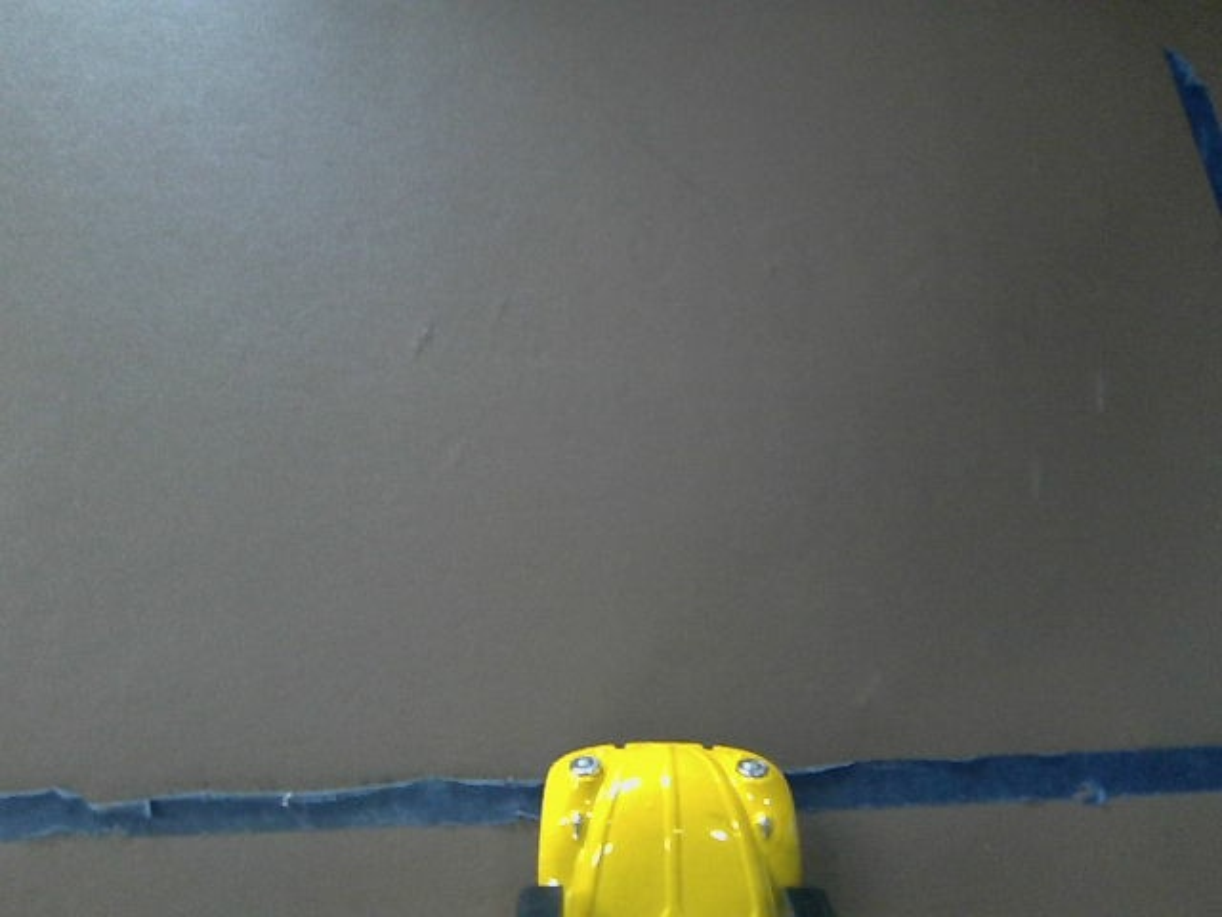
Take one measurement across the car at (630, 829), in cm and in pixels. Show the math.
Real size ≈ 4.3 cm
Endpoints: (541, 829), (797, 829)
Size in the image = 797 - 541 = 256 px
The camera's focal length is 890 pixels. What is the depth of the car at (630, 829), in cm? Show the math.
Distance = focal length * real size / size in the image = 890 * 4.3 / 256 = 14.9 cm
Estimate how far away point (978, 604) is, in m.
0.207
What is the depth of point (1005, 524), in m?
0.215
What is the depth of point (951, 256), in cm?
24.3
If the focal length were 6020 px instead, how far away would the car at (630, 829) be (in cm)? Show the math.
Distance = focal length * real size / size in the image = 6020 * 4.3 / 256 = 101.1 cm
